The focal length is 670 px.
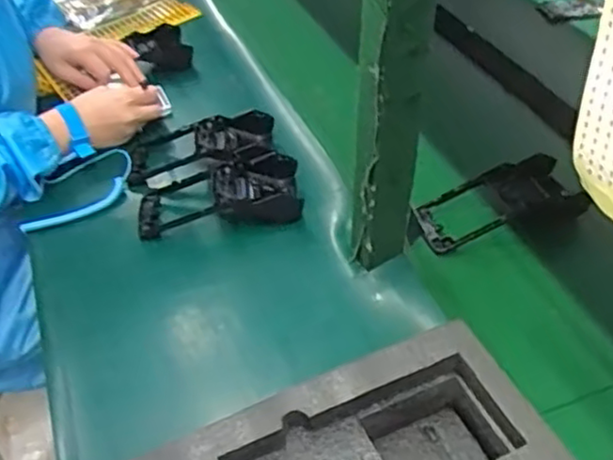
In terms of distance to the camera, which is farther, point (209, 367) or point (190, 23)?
point (190, 23)

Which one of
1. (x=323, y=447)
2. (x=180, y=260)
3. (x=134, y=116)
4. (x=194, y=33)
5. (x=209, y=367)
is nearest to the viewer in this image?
(x=323, y=447)

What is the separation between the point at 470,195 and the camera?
29.18 inches

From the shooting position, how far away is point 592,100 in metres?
0.369

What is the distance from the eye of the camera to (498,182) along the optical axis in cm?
74.1

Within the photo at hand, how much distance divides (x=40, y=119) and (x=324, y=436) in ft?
1.755

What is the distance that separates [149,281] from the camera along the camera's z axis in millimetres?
708

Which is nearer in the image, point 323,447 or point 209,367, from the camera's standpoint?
point 323,447

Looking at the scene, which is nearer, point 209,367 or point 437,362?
point 437,362

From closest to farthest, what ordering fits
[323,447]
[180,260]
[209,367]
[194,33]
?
[323,447] → [209,367] → [180,260] → [194,33]

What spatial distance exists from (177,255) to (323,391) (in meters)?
0.306

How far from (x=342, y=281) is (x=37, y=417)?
106.3 cm

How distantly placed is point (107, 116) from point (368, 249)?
39.6 cm

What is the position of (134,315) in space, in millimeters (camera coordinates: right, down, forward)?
(-174, 87, 678)

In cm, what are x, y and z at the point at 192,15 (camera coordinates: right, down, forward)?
(-19.2, -35.9, 113.7)

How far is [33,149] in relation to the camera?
79.2 cm

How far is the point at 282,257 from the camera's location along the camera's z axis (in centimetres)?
71.2

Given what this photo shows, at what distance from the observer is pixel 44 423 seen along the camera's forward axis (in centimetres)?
145.2

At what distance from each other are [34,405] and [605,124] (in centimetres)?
139.9

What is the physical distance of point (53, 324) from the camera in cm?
68.0

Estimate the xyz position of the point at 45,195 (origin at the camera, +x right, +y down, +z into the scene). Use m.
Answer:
(-0.312, -0.042, 0.798)

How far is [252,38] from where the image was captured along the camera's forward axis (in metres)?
1.211

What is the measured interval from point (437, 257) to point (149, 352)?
30.6 cm
